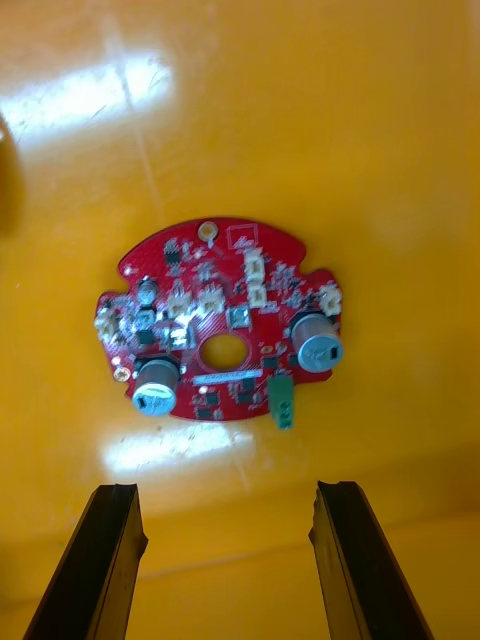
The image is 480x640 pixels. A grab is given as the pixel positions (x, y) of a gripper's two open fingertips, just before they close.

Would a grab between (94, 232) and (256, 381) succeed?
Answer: No

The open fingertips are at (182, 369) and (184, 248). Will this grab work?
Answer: No

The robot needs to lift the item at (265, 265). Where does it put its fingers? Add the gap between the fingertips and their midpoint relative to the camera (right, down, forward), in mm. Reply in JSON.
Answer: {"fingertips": [[270, 426], [309, 215]], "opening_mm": 90, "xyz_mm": [23, 8, 155]}

